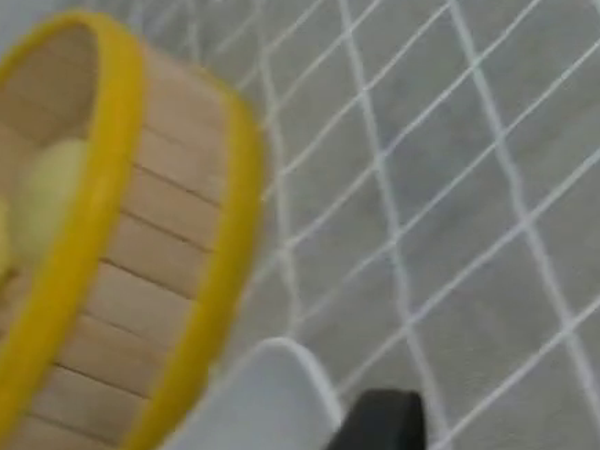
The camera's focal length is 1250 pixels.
<question>Would you say pixel (160, 71) lies more than 1.2m from where the camera is?</question>
<answer>no</answer>
<question>Which of pixel (488, 191) and pixel (73, 349) is at the greater distance from the camera?</question>
<answer>pixel (73, 349)</answer>
<question>Could you check which is nearer to the camera, pixel (351, 286) or pixel (584, 278)?</question>
<answer>pixel (584, 278)</answer>
<question>How far does the camera sit from pixel (374, 155)?</question>
<answer>roughly 0.428m</answer>
<question>How far is pixel (552, 60) from where the picture was taken?</question>
<answer>roughly 0.364m</answer>
<question>Estimate, in the real 3D scene, the distance from pixel (73, 349) to pixel (160, 71).</question>
<answer>roughly 0.119m</answer>
<question>Kindly provide the distance between pixel (351, 286) and pixel (584, 278).</question>
<answer>roughly 0.107m</answer>
